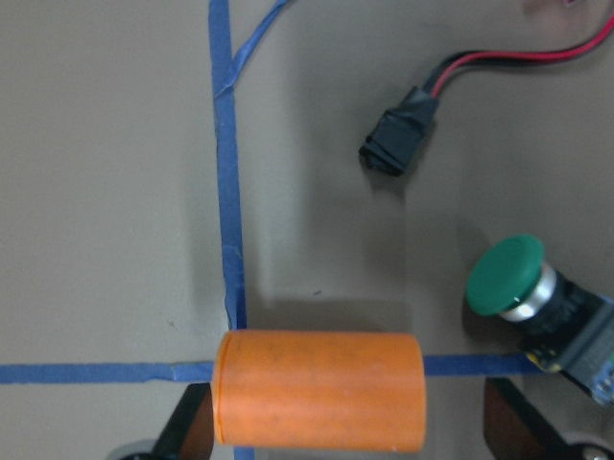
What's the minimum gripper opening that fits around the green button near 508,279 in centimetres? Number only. 3.8
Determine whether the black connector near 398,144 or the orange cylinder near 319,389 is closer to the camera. orange cylinder
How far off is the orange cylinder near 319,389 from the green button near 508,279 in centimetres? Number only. 8.4
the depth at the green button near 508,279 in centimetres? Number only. 17.3
